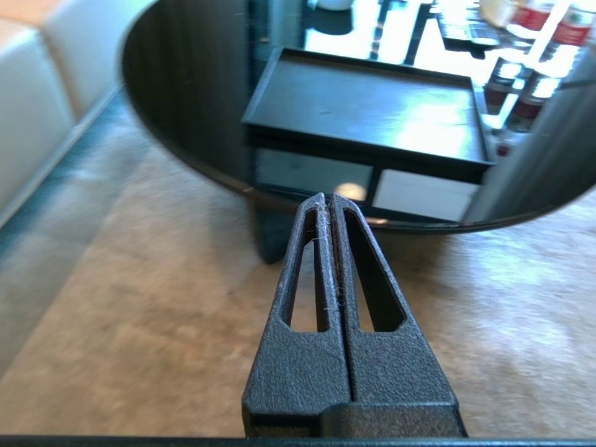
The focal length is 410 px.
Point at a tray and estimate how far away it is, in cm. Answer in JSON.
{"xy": [368, 112], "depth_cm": 63.9}
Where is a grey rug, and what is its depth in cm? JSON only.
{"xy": [547, 298], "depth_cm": 95.7}
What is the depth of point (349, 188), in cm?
53.3
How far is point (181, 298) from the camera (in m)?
0.90
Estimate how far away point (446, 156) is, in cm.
56.7
